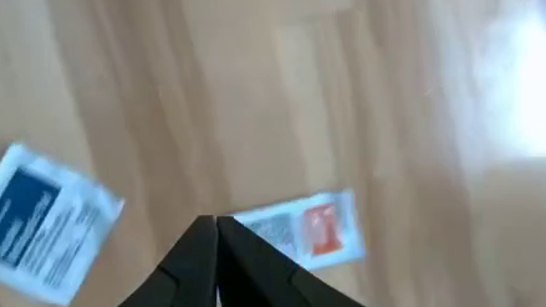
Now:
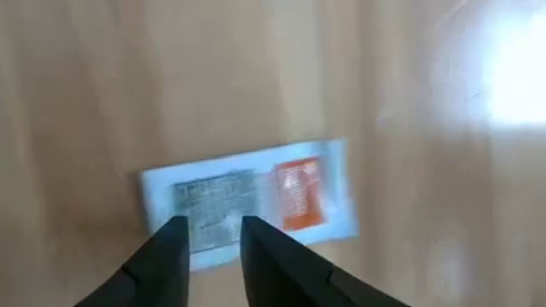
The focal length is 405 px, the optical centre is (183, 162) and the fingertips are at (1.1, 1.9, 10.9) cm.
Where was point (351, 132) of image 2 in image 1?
[356, 184]
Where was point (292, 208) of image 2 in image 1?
[318, 239]
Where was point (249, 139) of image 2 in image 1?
[286, 193]
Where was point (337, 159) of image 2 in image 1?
[347, 204]
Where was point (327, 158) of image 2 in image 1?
[340, 203]
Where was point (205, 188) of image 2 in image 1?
[259, 227]
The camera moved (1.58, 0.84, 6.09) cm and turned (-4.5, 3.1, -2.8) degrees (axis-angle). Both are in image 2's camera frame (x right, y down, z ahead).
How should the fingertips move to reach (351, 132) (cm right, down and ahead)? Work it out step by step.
In image 1: (356, 184)
Lens distortion: small
Without the rotation = (356, 184) rotated by (4.5, -3.1, 2.8) degrees = (330, 160)
Parallax in y = 160 − 132 = 28 px
Pixels from centre = 160 − 162 = -2 px
Depth = (focal length × move down − pixels from centre × move ahead) ÷ parallax = (405 × 0.84 − (-2) × 6.09) ÷ 28 = (340.2 − (-12.18)) ÷ 28 = 352.38 ÷ 28 = 12.6 cm
Right of the camera = (x − centre x) × depth ÷ focal length = (351 − 183) × 12.6 ÷ 405 = 5.2 cm
Down from the camera = (y − centre y) × depth ÷ focal length = (132 − 162) × 12.6 ÷ 405 = -0.9 cm
Offset = (right, down, depth) − fingertips = (5.2, -0.9, 12.6) − (1.1, 1.9, 10.9) = (4.1, -2.8, 1.7) cm
Between the fingers? no
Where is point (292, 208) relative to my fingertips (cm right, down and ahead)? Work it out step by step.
In image 1: (318, 239)
Lens distortion: small
Without the rotation = (318, 239) rotated by (4.5, -3.1, 2.8) degrees = (290, 211)
Parallax in y = 211 − 208 = 3 px, too small to triangulate
Depth by eye ≈ 12.4 cm
Right of the camera = (x − centre x) × depth ÷ focal length = (292 − 183) × 12.4 ÷ 405 = 3.3 cm
Down from the camera = (y − centre y) × depth ÷ focal length = (208 − 162) × 12.4 ÷ 405 = 1.4 cm
Offset = (right, down, depth) − fingertips = (3.3, 1.4, 12.4) − (1.1, 1.9, 10.9) = (2.2, -0.5, 1.5) cm
Between the fingers? no
